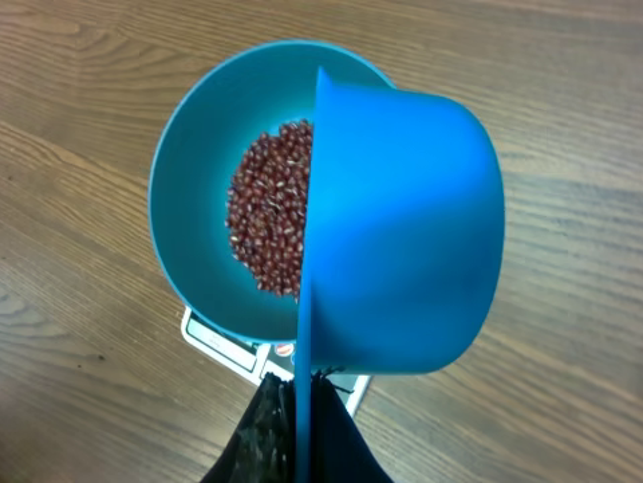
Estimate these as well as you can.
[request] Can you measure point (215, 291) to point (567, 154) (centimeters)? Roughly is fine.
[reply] 24
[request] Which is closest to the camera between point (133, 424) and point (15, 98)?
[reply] point (133, 424)
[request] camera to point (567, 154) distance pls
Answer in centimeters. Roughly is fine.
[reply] 29
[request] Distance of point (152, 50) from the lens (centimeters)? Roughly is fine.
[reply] 40
